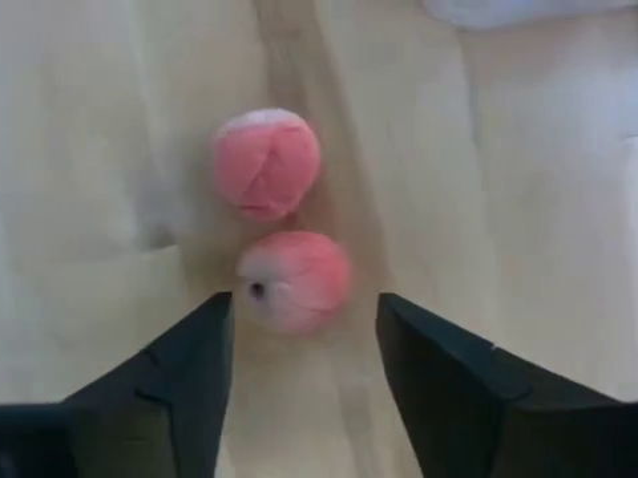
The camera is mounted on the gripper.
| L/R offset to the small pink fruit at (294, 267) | 0.007 m left. |
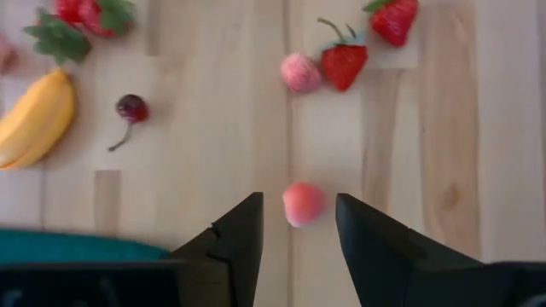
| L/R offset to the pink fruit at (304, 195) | 0.009 m right. |
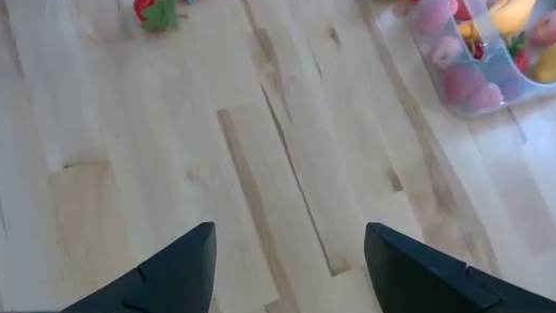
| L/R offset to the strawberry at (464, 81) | 0.155 m right. |
